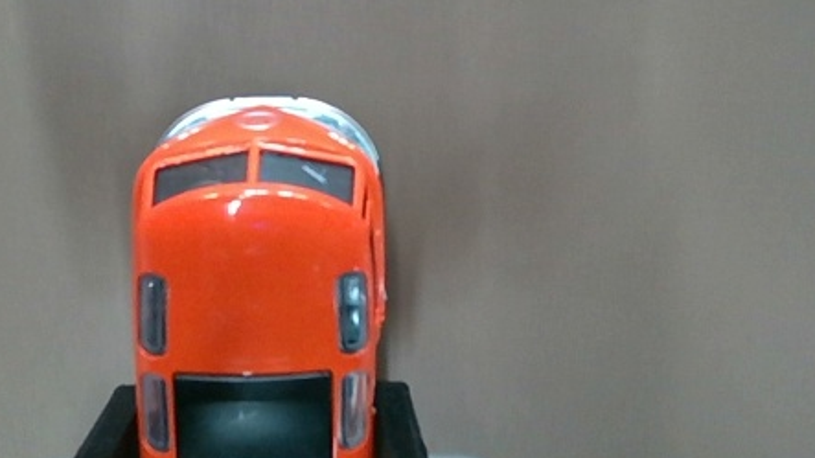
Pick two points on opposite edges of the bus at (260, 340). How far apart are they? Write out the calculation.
True size ≈ 4.2 cm
Endpoints: (135, 340), (378, 340)
Size in pixels = 378 − 135 = 243 px
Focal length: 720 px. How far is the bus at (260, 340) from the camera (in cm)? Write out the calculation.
Depth = focal length × true size ÷ size in pixels = 720 × 4.2 ÷ 243 = 12.4 cm
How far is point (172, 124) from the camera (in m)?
0.16
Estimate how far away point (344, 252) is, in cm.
12.0
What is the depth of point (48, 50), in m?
0.16
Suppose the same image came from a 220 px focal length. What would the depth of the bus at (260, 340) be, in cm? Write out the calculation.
Depth = focal length × true size ÷ size in pixels = 220 × 4.2 ÷ 243 = 3.8 cm
